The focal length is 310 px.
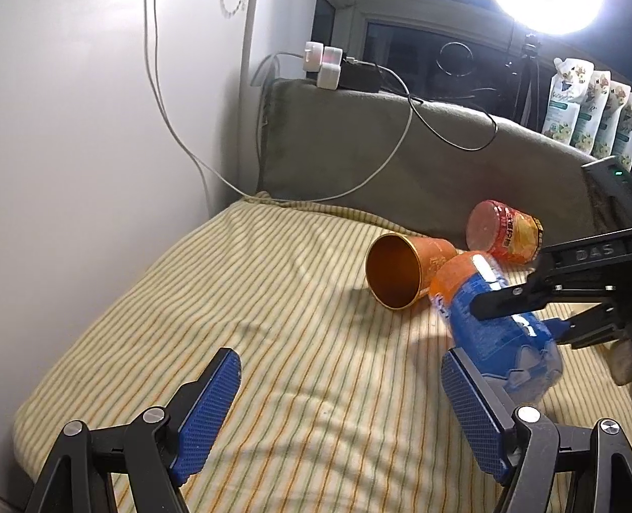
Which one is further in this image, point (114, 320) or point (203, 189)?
point (203, 189)

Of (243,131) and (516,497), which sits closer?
(516,497)

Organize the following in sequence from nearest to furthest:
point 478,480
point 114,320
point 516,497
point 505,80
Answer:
1. point 516,497
2. point 478,480
3. point 114,320
4. point 505,80

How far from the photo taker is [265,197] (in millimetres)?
525

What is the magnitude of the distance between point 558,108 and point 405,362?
646 mm

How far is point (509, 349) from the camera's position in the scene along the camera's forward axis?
165 mm

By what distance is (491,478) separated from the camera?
0.463 feet

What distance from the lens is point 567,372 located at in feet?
0.715

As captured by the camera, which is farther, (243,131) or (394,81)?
(243,131)

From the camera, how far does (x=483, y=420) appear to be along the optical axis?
0.070 metres

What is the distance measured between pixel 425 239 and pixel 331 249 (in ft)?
0.409

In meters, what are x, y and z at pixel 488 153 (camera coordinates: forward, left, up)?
(0.394, -0.254, 0.157)

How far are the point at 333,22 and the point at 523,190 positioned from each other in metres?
0.976

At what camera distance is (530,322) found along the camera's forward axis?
17.1 cm

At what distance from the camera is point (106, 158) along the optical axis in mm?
266

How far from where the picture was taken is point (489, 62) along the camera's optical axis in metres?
0.896

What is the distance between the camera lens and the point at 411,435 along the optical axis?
17.7 cm

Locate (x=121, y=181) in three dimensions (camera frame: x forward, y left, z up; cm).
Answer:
(29.8, 22.3, 8.7)

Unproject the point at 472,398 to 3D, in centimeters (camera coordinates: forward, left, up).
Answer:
(8.0, -4.8, -4.4)

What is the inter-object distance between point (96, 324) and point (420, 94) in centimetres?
125.1

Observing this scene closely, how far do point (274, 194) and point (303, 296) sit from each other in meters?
0.285

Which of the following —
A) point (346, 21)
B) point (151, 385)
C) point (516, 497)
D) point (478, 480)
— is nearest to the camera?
point (516, 497)

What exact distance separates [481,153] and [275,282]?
1.140 feet
